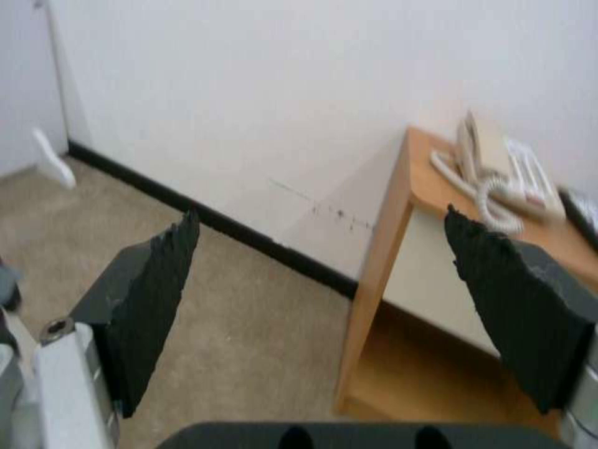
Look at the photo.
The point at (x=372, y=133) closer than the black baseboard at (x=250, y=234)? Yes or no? yes
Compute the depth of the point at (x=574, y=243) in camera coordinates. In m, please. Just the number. 0.433
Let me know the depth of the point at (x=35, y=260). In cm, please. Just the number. 76.8
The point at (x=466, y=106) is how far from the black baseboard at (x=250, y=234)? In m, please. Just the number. 0.652
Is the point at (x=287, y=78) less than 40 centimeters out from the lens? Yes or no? no
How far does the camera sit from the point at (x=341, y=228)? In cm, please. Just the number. 88.3
